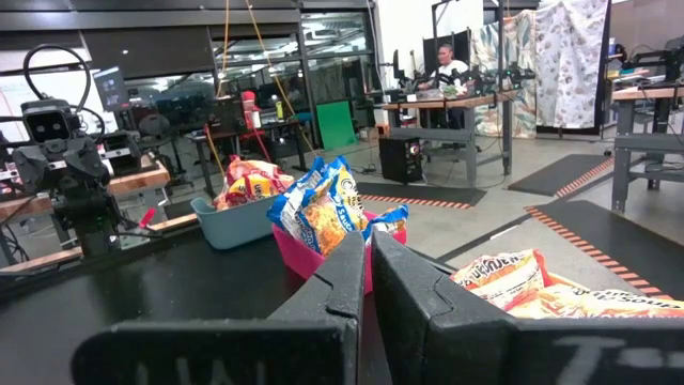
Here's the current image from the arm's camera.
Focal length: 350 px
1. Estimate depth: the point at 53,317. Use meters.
0.480 m
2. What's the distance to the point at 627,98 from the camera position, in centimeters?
216.8 cm
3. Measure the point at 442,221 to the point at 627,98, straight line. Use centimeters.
141.4 cm
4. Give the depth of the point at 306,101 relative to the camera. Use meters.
5.456 m
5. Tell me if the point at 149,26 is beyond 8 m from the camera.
no
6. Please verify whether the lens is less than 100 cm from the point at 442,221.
no
